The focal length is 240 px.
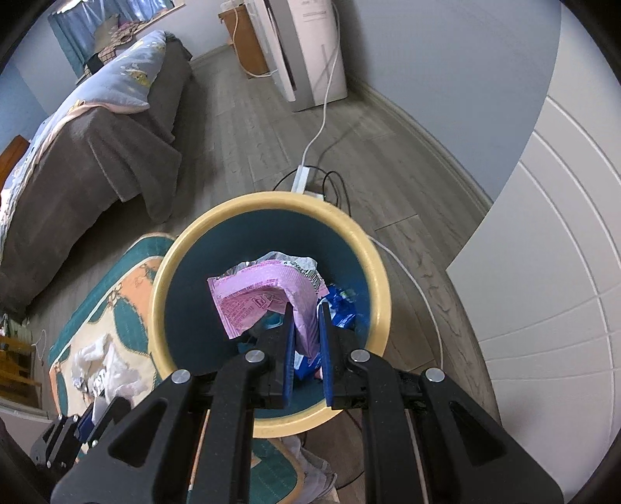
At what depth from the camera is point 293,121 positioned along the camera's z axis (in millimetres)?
776

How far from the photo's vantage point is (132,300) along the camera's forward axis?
28.4 centimetres

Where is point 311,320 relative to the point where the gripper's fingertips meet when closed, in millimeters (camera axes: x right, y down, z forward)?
(1, -5, -21)

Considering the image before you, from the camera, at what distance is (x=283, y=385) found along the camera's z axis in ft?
0.22

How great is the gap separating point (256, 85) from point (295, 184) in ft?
3.06

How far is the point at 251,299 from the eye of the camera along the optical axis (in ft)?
0.46

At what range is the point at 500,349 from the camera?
11.16 inches

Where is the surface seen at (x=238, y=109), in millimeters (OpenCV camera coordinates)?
(-320, -675, 933)

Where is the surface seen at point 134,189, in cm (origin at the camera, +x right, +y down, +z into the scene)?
(-51.7, -19.4, 55.6)

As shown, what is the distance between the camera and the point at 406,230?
505 millimetres

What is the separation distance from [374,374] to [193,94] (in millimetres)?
1841

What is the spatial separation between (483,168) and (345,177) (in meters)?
0.35

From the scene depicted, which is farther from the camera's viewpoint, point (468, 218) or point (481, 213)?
point (468, 218)

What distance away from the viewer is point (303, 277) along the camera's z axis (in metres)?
0.12

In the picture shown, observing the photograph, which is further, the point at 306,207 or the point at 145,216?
the point at 145,216

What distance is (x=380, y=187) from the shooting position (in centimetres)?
57.0

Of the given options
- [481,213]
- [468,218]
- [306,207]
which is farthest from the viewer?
[468,218]

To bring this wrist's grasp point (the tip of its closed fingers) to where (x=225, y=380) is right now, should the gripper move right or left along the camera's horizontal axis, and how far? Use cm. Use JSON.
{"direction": "left", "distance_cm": 2.6}

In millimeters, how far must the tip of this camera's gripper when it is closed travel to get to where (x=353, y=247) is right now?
120

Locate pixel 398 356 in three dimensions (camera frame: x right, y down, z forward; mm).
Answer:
(170, 192, 396)

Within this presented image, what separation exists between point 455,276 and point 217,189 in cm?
68.3

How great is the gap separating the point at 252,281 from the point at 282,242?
0.19 metres

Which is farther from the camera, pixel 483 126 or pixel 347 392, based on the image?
pixel 483 126

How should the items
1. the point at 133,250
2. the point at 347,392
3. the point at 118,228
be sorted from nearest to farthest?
the point at 347,392 < the point at 133,250 < the point at 118,228

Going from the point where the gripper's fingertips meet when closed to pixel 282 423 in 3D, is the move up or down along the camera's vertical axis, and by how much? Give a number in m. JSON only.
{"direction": "down", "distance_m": 0.105}

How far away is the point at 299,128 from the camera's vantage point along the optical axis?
2.454 ft

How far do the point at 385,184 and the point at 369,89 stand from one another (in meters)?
0.42
